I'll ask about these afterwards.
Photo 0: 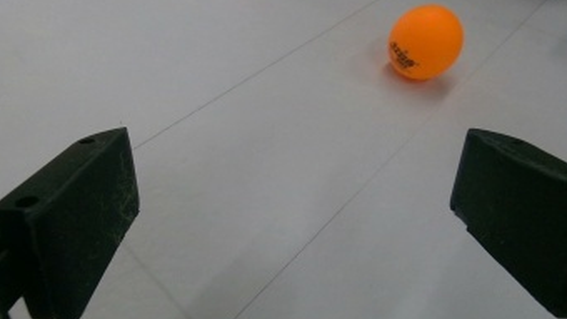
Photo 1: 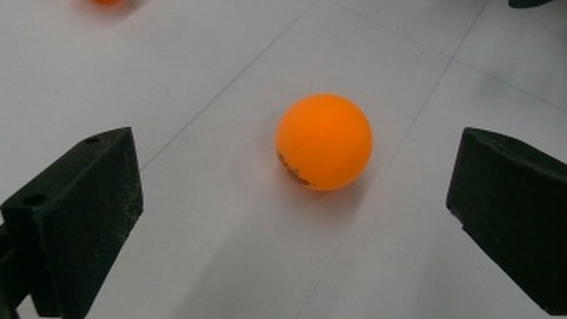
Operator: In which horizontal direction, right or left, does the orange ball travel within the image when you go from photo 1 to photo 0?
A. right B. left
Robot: A
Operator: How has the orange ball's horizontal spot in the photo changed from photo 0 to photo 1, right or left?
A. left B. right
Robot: A
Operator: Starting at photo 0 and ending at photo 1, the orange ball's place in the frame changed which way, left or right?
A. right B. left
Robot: B
